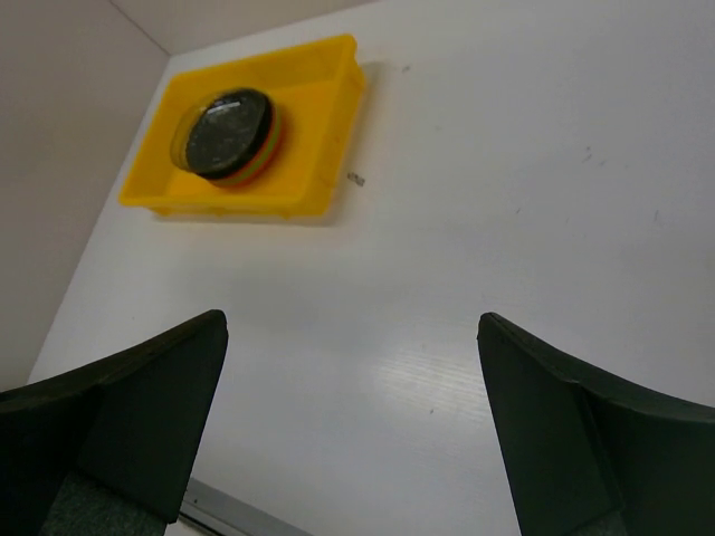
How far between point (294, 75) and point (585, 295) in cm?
50.3

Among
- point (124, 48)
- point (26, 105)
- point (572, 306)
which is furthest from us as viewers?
point (124, 48)

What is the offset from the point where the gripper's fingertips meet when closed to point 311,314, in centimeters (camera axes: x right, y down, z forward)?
(-5.8, 3.7, 35.1)

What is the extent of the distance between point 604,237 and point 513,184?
0.10 m

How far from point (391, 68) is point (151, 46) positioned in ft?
1.88

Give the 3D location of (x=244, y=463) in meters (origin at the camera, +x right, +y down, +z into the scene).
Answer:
(-0.133, 0.215, 0.470)

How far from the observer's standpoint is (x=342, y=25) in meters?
0.67

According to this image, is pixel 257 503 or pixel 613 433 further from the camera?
pixel 257 503

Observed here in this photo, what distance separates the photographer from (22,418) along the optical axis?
0.207ft

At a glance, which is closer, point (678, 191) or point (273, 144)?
point (678, 191)

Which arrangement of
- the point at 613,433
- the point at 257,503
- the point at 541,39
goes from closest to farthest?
1. the point at 613,433
2. the point at 257,503
3. the point at 541,39

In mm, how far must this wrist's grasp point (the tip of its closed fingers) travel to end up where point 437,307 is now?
294

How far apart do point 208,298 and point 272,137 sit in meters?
0.23

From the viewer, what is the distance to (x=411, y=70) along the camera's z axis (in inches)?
22.27

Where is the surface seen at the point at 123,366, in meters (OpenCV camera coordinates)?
(-0.052, 0.022, 0.093)

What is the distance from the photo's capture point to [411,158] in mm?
515

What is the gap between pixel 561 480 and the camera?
85mm

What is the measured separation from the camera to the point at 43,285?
0.73 metres

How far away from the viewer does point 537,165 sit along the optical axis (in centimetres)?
43.7

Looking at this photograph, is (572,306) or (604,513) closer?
(604,513)

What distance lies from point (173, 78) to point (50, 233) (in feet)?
1.11

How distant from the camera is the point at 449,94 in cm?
52.3

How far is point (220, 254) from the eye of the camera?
60.9 cm

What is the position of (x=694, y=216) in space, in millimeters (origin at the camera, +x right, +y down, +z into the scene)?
(269, -40, 357)

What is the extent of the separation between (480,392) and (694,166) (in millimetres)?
266

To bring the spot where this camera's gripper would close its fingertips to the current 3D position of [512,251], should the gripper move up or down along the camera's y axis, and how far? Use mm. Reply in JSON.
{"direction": "up", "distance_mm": 32}

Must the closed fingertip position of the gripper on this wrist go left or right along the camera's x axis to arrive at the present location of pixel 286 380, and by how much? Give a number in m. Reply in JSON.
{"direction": "left", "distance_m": 0.083}
